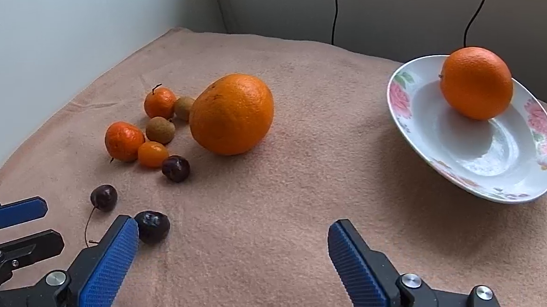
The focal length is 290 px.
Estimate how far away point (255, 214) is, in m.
0.197
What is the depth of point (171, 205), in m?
0.219
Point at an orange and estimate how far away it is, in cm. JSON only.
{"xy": [232, 114], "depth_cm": 20.7}
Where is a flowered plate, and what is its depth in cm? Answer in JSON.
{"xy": [462, 148], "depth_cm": 18.0}
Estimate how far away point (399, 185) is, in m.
0.182
